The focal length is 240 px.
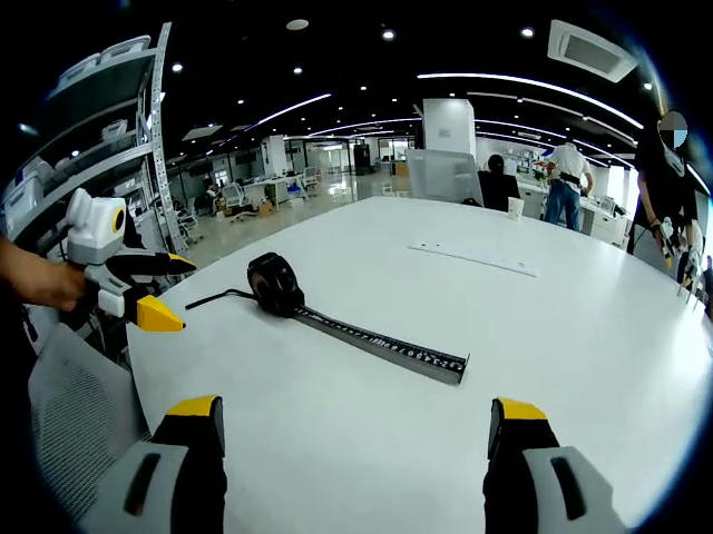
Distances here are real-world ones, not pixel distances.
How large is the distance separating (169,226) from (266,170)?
4.914m

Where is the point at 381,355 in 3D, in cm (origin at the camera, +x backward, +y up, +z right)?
(-24.9, -7.8, 2.4)

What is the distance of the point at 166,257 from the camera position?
226mm

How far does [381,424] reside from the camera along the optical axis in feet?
0.587

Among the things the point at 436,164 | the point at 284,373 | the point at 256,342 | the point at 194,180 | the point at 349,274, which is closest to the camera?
the point at 284,373

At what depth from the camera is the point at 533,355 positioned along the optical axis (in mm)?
215

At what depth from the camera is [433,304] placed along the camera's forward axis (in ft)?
1.050

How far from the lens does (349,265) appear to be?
441 millimetres

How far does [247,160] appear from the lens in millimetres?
5045

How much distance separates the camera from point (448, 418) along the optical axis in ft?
0.572

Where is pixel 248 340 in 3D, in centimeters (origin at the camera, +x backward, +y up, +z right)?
(-28.0, -7.5, -14.5)

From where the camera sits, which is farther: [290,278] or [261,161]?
[261,161]

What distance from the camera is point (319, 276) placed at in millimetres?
413

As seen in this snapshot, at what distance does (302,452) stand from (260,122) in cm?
566.2

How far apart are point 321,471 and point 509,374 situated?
8.15 inches

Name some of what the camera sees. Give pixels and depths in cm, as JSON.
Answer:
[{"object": "case", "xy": [273, 283], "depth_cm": 30.8}, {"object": "blade", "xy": [378, 344], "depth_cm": 25.6}]

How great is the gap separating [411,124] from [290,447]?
608.4cm

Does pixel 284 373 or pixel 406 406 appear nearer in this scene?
pixel 406 406
